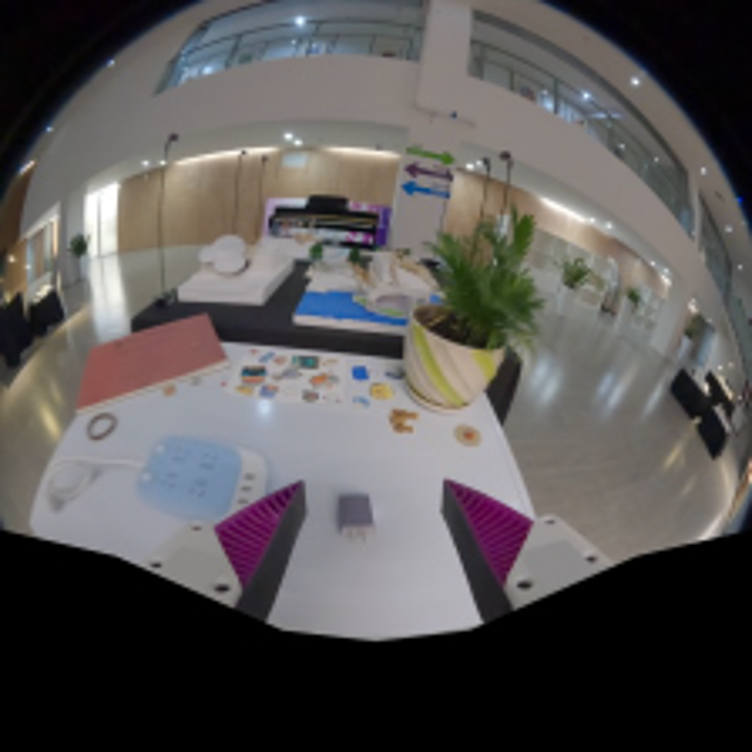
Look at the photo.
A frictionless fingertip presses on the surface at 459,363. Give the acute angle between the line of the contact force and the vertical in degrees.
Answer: 86 degrees
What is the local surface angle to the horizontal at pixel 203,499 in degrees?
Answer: 9 degrees
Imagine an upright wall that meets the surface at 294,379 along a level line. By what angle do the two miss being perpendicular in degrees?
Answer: 2 degrees
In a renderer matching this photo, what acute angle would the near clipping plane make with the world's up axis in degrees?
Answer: 34 degrees
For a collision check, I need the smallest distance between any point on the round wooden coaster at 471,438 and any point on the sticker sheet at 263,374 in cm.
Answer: 19.6 centimetres
